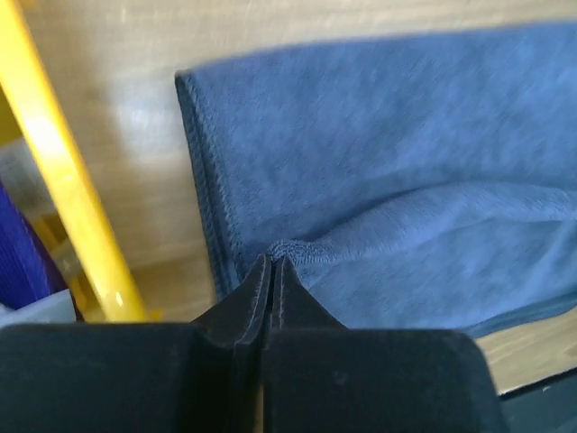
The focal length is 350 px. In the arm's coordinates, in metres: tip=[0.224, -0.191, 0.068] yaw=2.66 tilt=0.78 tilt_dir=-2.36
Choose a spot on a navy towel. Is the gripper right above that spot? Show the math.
Navy towel: pixel (406, 166)
Spot straight below the gripper: (254, 244)
Error right in the picture ~ 0.092 m
Error up in the picture ~ 0.042 m
Picture right, in the arm's axes = (cos(yaw), sin(yaw)) = (cos(2.66), sin(2.66)) = (-0.886, 0.463)
Picture up, in the arm's axes = (-sin(yaw), cos(yaw)) = (-0.463, -0.886)
Move = error right * picture right + error up * picture up = 0.092 * (-0.886, 0.463) + 0.042 * (-0.463, -0.886) = (-0.101, 0.005) m
Goal = tip + move = (0.224, -0.191) + (-0.101, 0.005) = (0.123, -0.186) m
Distance to move = sqrt((-0.101)**2 + 0.005**2) = 0.101 m
Lined up (within 0.02 m)? 0.101 >= 0.02, so no
